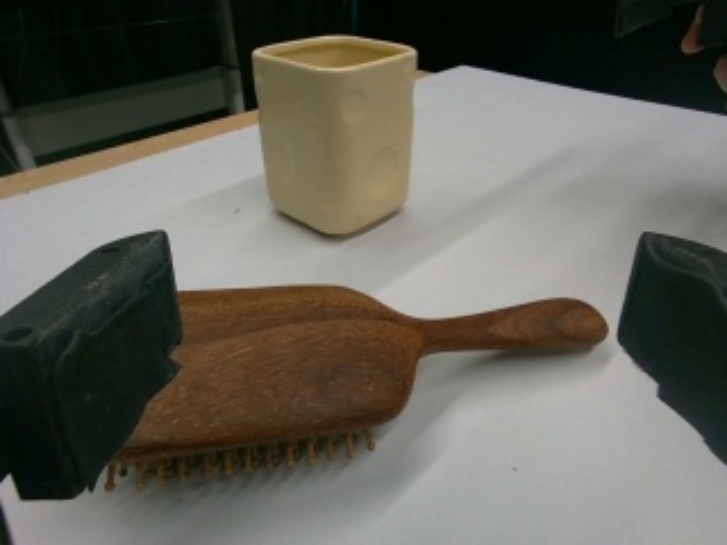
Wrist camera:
> Answer this for the image: the spot at (x=137, y=473) closer to the camera than the spot at (x=573, y=382)? Return a boolean.
True
> Answer this for the image: the spot at (x=714, y=278) closer to the camera than the spot at (x=30, y=26)? Return a boolean.
True
> Answer this for the image: the spot at (x=428, y=478) closer to the camera than the spot at (x=114, y=332)? Return a boolean.
False
> Determine the distance from the spot at (x=82, y=414) to the spot at (x=573, y=382). Tell me briefly.
21.7 cm or so.
